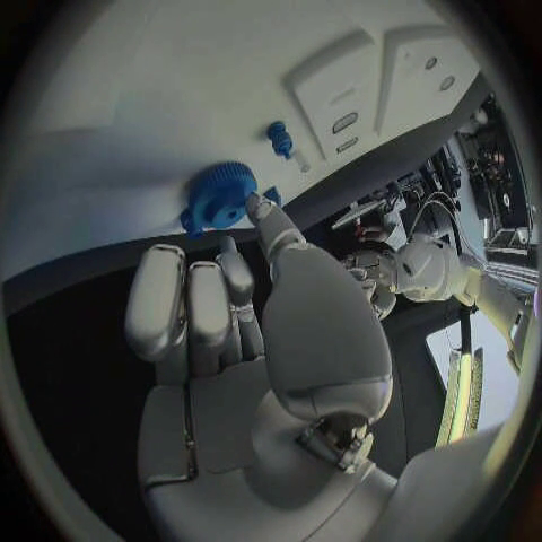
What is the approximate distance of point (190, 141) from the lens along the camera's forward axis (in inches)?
2.63

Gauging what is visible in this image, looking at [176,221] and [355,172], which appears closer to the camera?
[176,221]

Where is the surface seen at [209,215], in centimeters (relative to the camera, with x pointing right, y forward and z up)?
(-4.8, 11.9, 3.8)

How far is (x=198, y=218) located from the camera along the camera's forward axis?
121mm

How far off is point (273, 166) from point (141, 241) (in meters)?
0.16

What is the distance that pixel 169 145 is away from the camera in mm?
61

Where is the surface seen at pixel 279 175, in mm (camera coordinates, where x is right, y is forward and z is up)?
(14, 150, 82)

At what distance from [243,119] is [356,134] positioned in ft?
0.36

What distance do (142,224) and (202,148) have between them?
0.08 m

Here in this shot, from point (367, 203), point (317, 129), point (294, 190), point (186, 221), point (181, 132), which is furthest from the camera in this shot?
point (367, 203)

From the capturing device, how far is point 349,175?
0.23m

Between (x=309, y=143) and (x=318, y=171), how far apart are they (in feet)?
0.22

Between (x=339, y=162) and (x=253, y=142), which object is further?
(x=339, y=162)

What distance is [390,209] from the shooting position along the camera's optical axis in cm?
106.0

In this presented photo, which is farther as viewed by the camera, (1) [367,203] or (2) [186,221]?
(1) [367,203]

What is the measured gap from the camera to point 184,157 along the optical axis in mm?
75

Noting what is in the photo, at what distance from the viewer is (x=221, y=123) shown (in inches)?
2.62

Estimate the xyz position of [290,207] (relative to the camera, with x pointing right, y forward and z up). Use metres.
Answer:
(0.045, 0.275, 0.097)

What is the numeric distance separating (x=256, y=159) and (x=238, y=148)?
24 mm

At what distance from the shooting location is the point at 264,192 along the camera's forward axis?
0.565 ft

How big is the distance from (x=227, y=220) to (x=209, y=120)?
0.08m

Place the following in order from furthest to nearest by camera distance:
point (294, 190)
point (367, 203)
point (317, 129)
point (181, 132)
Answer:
point (367, 203) > point (294, 190) > point (317, 129) > point (181, 132)

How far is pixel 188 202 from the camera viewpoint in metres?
0.12
